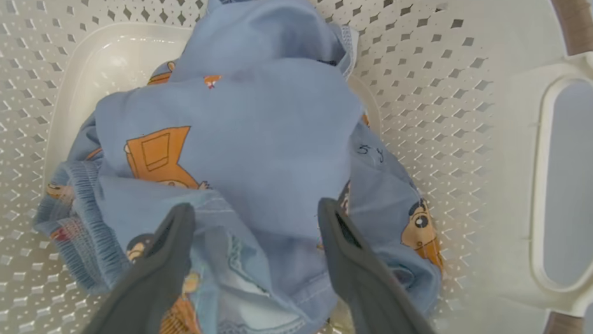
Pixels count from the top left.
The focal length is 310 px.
nearest pick (point <121, 60>, point <476, 32>) - Point <476, 32>
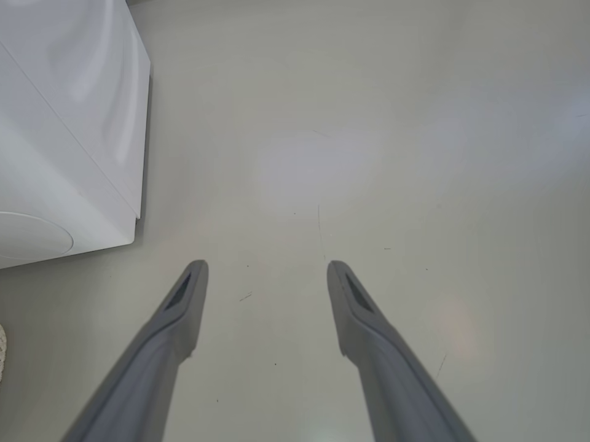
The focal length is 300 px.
nearest pick (point <589, 248>, point <219, 398>) - Point <219, 398>
